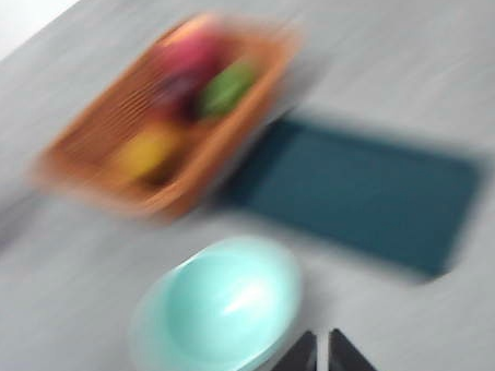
1. Check whether the bowl near (217, 313) measures more than 66 millimeters from side to side. Return JSON.
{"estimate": true}
2. how big is the bowl near (217, 313) lengthwise
(in millimetres) Return JSON.
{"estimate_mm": 172}
3. distance camera the bowl near (217, 313)
(in millimetres) Return JSON.
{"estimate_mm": 460}
